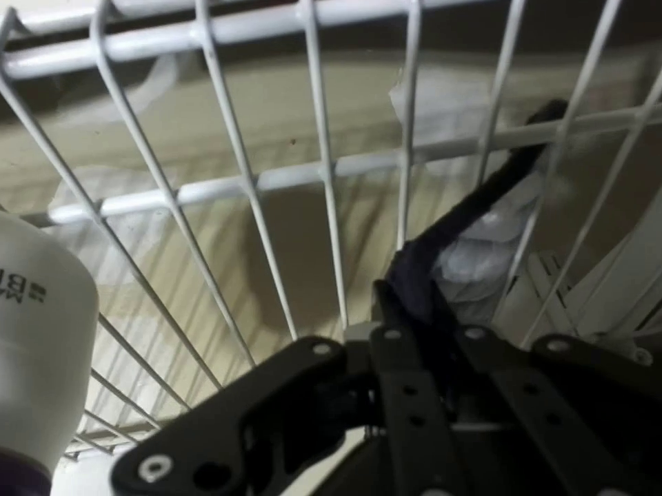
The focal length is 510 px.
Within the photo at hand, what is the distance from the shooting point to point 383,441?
3.57 inches

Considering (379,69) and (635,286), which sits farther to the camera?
(379,69)

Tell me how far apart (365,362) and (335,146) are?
0.466 metres

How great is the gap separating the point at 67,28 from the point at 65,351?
92mm

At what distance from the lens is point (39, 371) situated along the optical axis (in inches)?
5.44

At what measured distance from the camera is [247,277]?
0.472 m

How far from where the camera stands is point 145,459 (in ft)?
0.276

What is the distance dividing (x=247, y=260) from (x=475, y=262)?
32.3cm

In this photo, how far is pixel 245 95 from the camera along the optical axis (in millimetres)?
629

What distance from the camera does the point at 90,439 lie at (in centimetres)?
35.6

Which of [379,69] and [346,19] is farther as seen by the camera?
[379,69]

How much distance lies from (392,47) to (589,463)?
63.9 centimetres

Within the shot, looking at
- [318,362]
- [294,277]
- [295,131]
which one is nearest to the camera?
[318,362]

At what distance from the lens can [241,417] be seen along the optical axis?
95mm

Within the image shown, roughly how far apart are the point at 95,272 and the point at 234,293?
0.151 meters

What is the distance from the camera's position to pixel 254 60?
660 mm

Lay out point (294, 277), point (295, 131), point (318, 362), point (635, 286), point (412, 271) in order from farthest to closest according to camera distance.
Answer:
point (295, 131) → point (294, 277) → point (635, 286) → point (412, 271) → point (318, 362)

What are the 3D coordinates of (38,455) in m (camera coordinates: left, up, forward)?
(0.080, -0.057, 0.136)

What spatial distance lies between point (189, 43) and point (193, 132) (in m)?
0.508

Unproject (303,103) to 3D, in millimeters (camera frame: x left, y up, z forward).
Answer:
(34, 174, 610)

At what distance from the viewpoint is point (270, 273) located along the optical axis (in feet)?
1.561

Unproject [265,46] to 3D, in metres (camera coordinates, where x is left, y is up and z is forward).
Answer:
(0.087, 0.269, 0.675)

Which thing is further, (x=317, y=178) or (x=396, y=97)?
(x=396, y=97)
